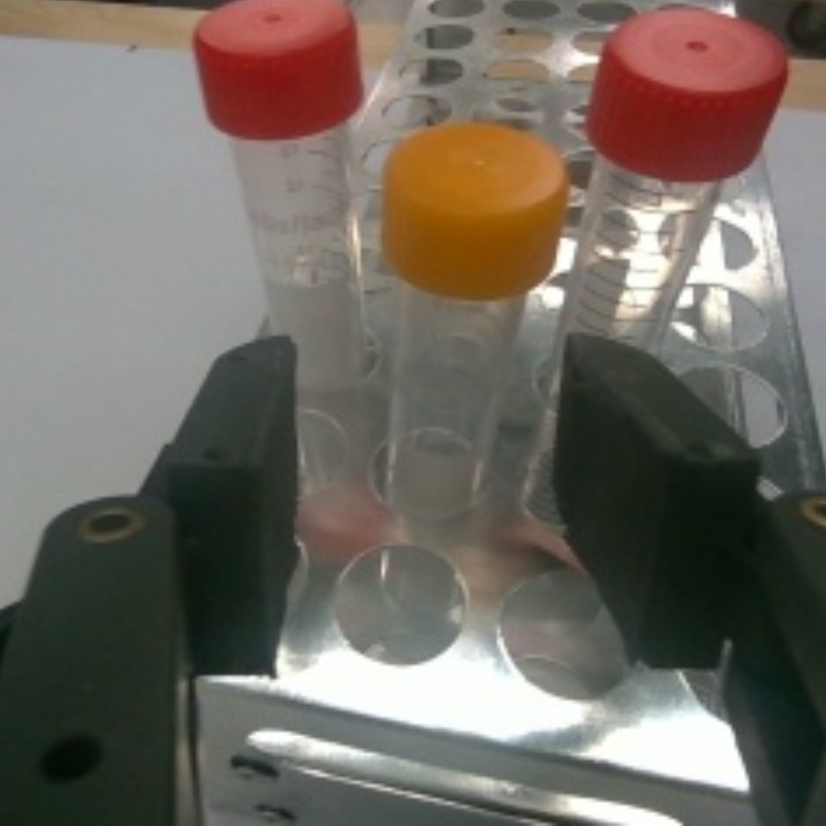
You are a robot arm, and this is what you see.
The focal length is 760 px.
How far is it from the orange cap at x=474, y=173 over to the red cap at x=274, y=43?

0.030 m.

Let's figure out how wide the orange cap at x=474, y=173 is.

0.019 m.

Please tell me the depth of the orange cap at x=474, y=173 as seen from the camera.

0.083 m.

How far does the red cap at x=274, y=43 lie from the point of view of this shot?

0.091 m.

